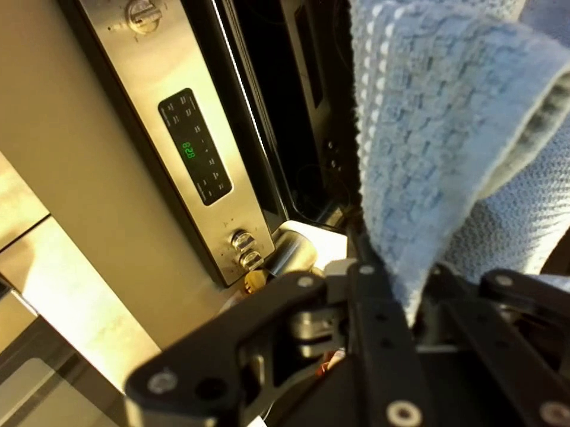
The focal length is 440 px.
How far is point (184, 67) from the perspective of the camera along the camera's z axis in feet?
2.559

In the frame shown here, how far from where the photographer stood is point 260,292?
115 millimetres

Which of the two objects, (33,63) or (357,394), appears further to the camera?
(33,63)

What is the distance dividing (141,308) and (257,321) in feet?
3.102

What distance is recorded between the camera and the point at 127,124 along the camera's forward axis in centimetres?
80.8

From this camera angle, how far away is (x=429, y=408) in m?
0.069

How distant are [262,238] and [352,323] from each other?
97.1 cm

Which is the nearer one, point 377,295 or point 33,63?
point 377,295

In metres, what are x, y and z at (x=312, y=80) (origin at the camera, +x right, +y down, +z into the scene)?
(0.069, -0.332, 1.088)

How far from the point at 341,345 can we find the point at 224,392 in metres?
0.051

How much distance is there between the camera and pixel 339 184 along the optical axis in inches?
51.05

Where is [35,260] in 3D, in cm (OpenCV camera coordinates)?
(-21.7, 4.1, 38.6)

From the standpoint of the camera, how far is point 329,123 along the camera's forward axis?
1182mm

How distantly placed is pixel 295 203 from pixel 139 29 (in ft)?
1.963

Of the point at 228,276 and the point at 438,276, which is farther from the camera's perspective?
the point at 228,276

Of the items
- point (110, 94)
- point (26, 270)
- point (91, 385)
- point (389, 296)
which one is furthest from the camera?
point (110, 94)

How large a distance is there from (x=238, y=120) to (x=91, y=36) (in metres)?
0.368

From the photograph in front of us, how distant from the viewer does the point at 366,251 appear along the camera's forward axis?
141 millimetres

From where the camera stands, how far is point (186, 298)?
3.494 ft

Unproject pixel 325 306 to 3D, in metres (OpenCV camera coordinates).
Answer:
(0.011, 0.026, 0.120)

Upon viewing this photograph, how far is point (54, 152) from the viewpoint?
76.2 centimetres

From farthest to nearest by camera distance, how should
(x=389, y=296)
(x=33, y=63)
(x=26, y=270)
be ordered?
(x=33, y=63) → (x=26, y=270) → (x=389, y=296)

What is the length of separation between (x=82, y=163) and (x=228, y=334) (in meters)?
0.793
